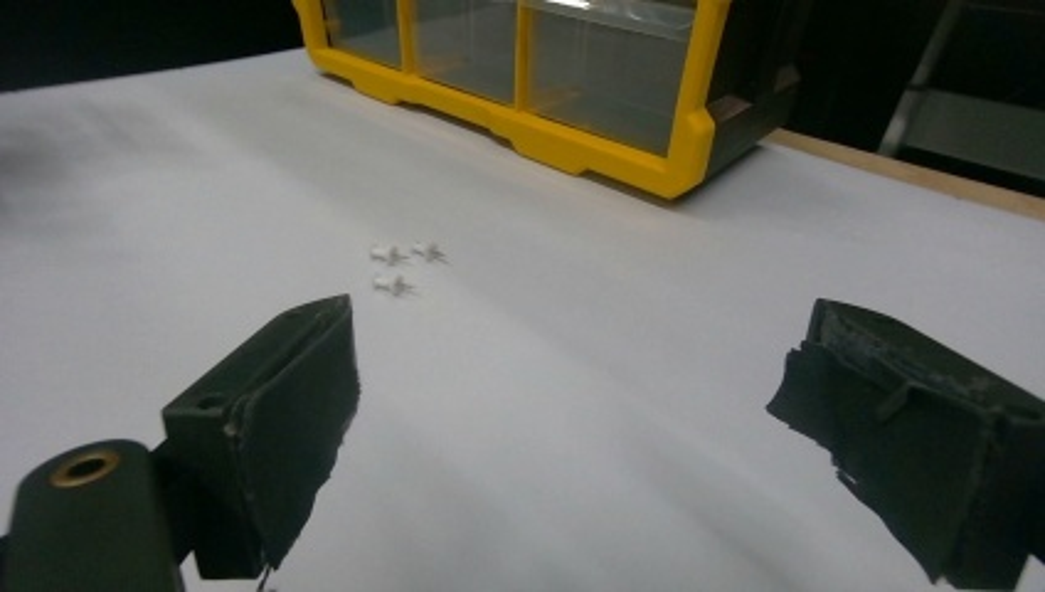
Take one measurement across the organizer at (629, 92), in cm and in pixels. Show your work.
Real size ≈ 31.2 cm
Opposite edges: (380, 98), (792, 98)
Size in pixels = 792 − 380 = 412 px
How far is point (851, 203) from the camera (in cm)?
32.7
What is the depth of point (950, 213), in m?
0.32
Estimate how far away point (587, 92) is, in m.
0.33
